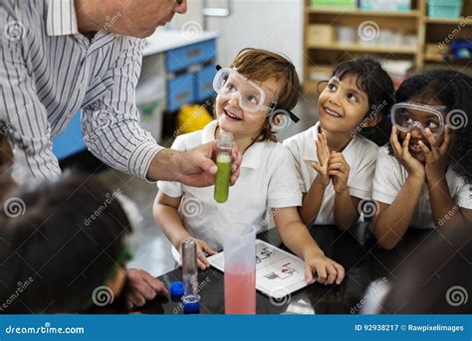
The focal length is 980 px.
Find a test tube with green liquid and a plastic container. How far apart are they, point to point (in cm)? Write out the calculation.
Test tube with green liquid: at (223, 166), depth ≈ 187.0 cm
Plastic container: at (240, 268), depth ≈ 174.8 cm
Gap in the image plane ≈ 18.6 cm
Depth gap = 187.0 - 174.8 = 12.2 cm
Distance = √(gap in the image plane² + depth gap²) = √(18.6² + 12.2²) = 22.2 cm
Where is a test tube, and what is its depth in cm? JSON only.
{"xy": [190, 277], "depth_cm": 185.0}
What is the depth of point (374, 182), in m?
2.134
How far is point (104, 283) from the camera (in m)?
1.834
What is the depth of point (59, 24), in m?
1.933
